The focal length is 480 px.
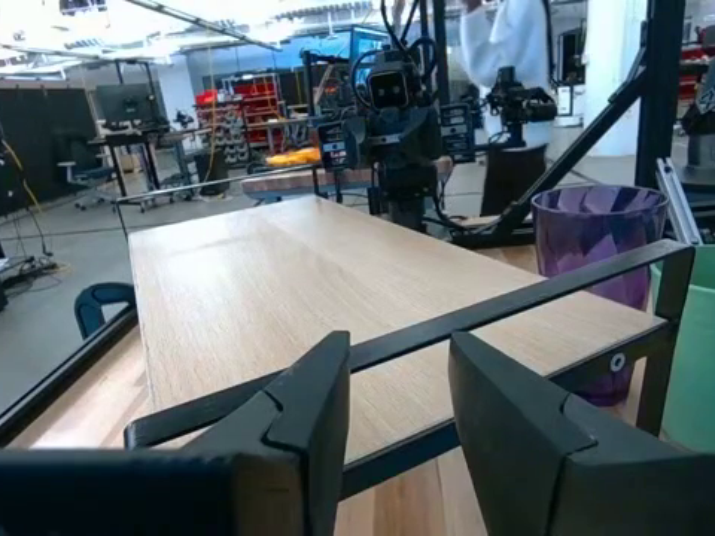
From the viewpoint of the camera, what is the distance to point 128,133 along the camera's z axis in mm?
3952

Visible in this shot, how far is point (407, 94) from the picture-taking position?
61.2cm

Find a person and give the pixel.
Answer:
(510, 60)

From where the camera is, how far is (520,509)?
7.0cm

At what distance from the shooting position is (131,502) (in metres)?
0.035

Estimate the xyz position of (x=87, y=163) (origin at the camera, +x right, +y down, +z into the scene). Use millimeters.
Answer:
(-2303, -894, 4117)

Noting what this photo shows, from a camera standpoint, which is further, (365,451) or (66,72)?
(66,72)

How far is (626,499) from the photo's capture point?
4.8cm

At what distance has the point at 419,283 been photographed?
26.1cm

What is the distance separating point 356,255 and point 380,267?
3.3cm

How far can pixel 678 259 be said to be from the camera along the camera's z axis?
189 millimetres

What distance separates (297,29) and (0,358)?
3259 millimetres

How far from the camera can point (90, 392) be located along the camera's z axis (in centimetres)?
48.1

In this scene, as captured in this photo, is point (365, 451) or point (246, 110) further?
point (246, 110)

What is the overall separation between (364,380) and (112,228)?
16.637ft

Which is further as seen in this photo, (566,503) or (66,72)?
(66,72)

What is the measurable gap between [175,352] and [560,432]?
19.9cm

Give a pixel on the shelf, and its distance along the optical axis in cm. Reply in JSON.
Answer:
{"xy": [329, 283], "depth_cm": 27.8}

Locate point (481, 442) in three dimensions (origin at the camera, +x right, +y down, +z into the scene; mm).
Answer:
(22, 31, 84)
